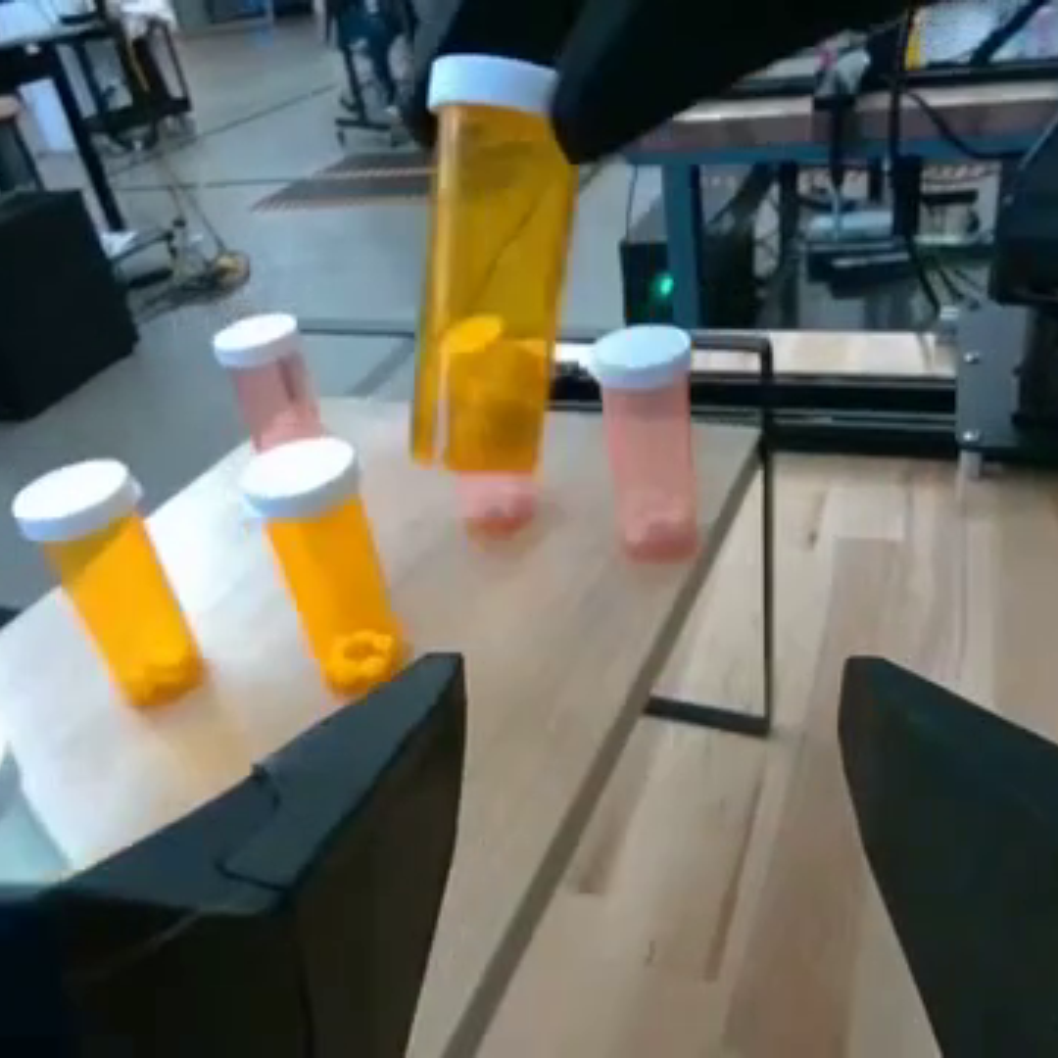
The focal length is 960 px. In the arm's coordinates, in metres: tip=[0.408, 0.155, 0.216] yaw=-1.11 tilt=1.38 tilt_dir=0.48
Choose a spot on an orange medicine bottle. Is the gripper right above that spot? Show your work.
Orange medicine bottle: pixel (492, 295)
Going straight down, the gripper lands: below the image
Error right in the image ~ -0.021 m
Error up in the image ~ 0.071 m
Image right, in the arm's axes = (cos(yaw), sin(yaw)) = (cos(-1.11), sin(-1.11)) = (0.445, -0.896)
Image up, in the arm's axes = (-sin(yaw), cos(yaw)) = (0.896, 0.445)
Move = error right * image right + error up * image up = -0.021 * (0.445, -0.896) + 0.071 * (0.896, 0.445) = (0.054, 0.050) m
New position = tip + move = (0.408, 0.155) + (0.054, 0.050) = (0.462, 0.205) m
Length of the move = sqrt(0.054**2 + 0.050**2) = 0.074 m
Lined up (within 0.02 m)? 0.074 >= 0.02, so no
